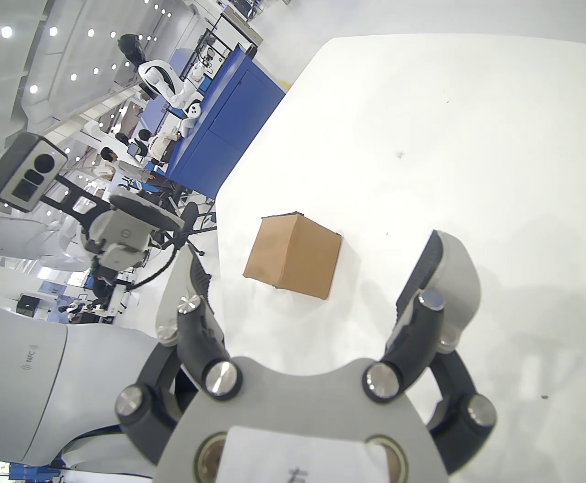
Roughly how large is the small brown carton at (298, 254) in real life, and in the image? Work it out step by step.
Actual span ~ 10.5 cm
Edge pixels: (255, 239), (335, 267)
Span in pixels = sqrt((335 - 255)**2 + (267 - 239)**2) = 85 px
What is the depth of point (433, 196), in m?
0.22
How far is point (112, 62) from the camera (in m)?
4.36
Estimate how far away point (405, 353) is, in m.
0.06
